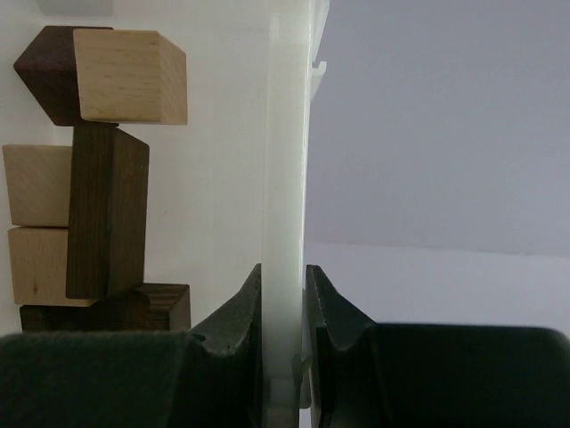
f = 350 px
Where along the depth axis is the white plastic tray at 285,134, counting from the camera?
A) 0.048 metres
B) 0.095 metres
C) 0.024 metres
B)
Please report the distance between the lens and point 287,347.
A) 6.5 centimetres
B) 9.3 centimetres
B)
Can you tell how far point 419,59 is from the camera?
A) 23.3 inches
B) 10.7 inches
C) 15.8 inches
C)
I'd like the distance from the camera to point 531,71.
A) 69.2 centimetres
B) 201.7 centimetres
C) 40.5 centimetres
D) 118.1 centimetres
C)
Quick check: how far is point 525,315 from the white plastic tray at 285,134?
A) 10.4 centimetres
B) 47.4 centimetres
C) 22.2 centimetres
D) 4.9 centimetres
B)
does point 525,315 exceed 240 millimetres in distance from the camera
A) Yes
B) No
A)
